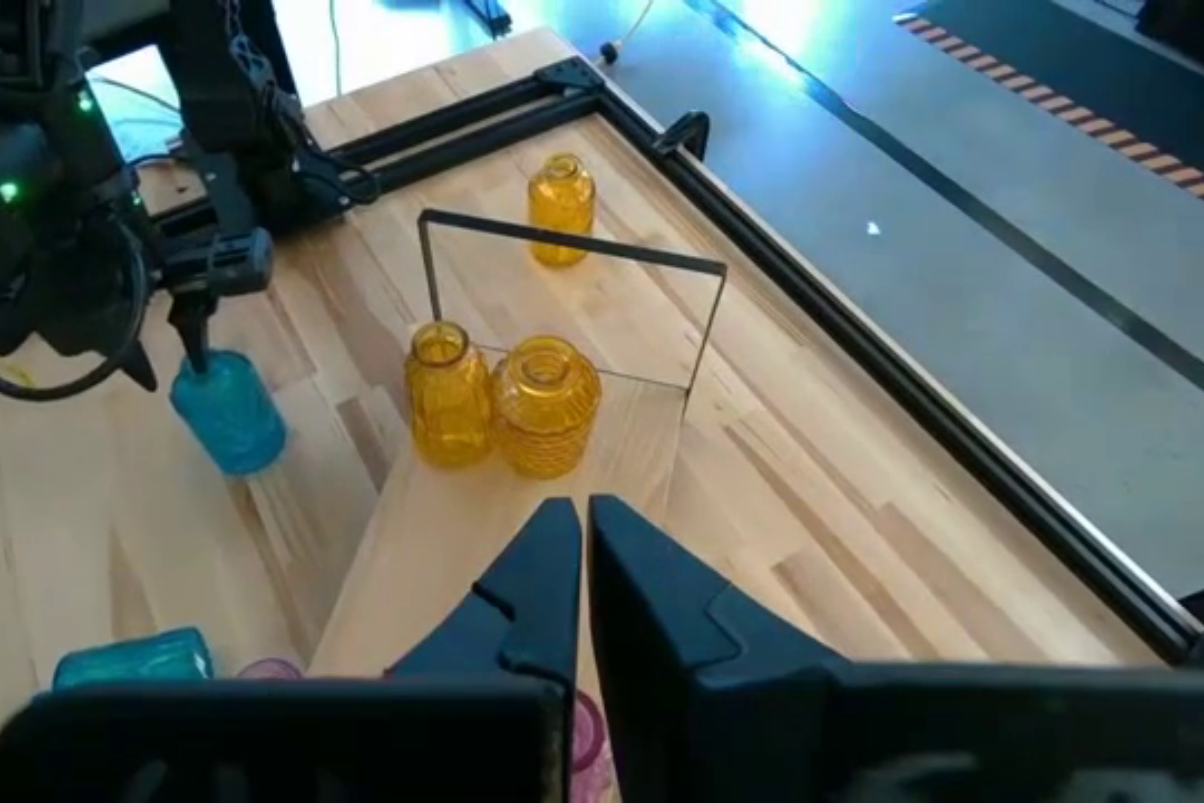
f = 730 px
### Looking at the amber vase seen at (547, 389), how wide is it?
64 mm

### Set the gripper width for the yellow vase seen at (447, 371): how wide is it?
51 mm

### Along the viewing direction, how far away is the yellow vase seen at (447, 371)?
452 mm

